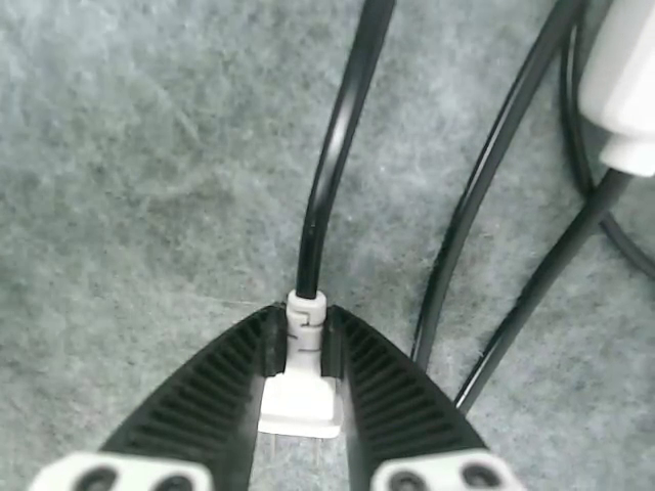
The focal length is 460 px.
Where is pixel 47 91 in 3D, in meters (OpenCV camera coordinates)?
(-0.068, -0.037, 0.115)

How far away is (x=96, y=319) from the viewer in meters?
0.139

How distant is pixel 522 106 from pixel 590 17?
24 millimetres

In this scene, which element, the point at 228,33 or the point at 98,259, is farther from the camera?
the point at 98,259

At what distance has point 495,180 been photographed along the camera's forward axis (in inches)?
4.77

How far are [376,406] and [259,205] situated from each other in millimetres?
60

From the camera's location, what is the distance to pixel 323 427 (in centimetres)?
13.3

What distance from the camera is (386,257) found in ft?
0.426

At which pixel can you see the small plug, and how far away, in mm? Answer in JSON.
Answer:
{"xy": [299, 400], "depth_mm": 131}

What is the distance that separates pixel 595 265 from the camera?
129mm

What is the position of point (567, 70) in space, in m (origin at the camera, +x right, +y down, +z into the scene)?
(0.058, -0.041, 0.111)

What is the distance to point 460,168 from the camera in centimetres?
12.0

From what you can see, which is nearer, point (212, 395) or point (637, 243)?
point (212, 395)

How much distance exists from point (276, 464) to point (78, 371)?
0.234 feet

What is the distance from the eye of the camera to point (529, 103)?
0.113 m

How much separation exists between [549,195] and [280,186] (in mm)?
70

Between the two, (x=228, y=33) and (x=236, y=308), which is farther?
(x=236, y=308)

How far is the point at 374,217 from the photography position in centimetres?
12.6
